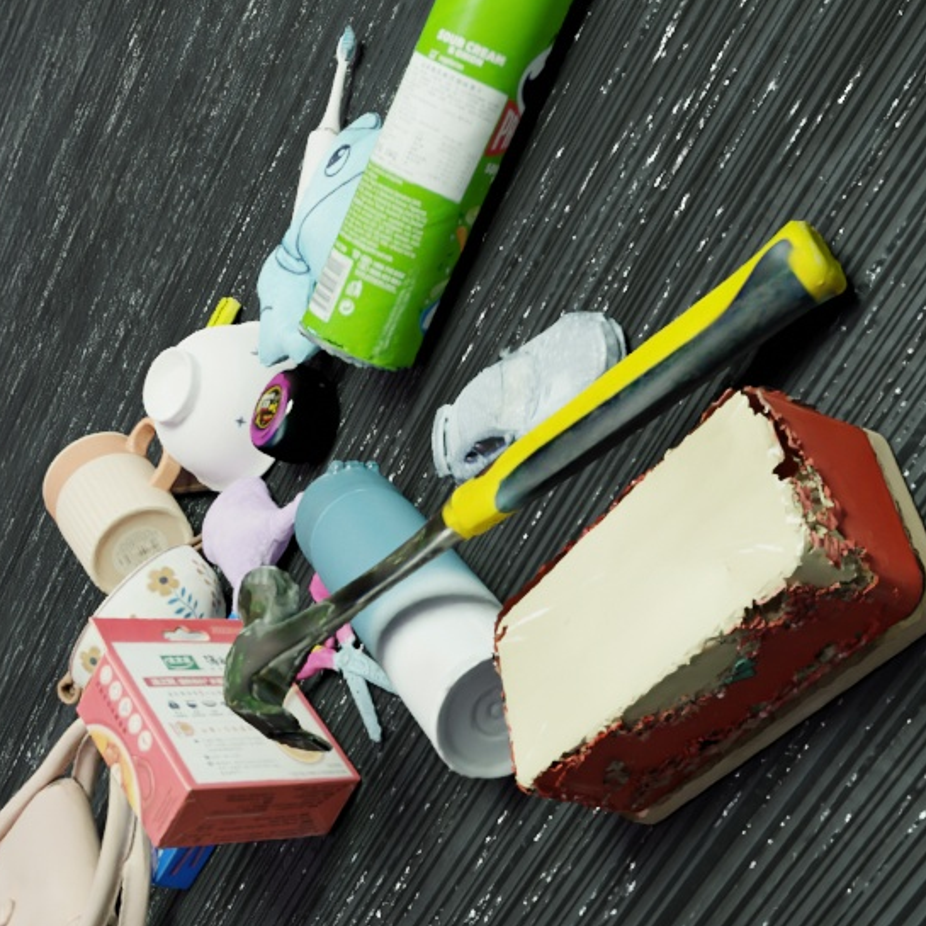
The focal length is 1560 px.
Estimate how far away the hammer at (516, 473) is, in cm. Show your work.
Edges: (233, 712), (794, 222)
Actual span across the view ≈ 30.9 cm
Span in the image = sqrt((794 - 233)^2 + (712 - 222)^2) = 745 px
Depth = focal length * actual span / span in the image = 1560 * 30.9 / 745 = 64.7 cm
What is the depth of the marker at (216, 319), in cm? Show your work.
Edges: (235, 298), (163, 420)
Actual span across the view ≈ 10.2 cm
Span in the image = sqrt((235 - 163)^2 + (420 - 298)^2) = 142 px
Depth = focal length * actual span / span in the image = 1560 * 10.2 / 142 = 112.1 cm
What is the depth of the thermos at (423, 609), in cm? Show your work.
Edges: (303, 492), (511, 773)
Actual span across the view ≈ 16.9 cm
Span in the image = sqrt((511 - 303)^2 + (773 - 492)^2) = 350 px
Depth = focal length * actual span / span in the image = 1560 * 16.9 / 350 = 75.3 cm
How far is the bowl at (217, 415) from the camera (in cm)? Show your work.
Edges: (214, 326), (214, 491)
Actual span across the view ≈ 11.0 cm
Span in the image = 491 - 326 = 165 px
Depth = focal length * actual span / span in the image = 1560 * 11.0 / 165 = 104.0 cm
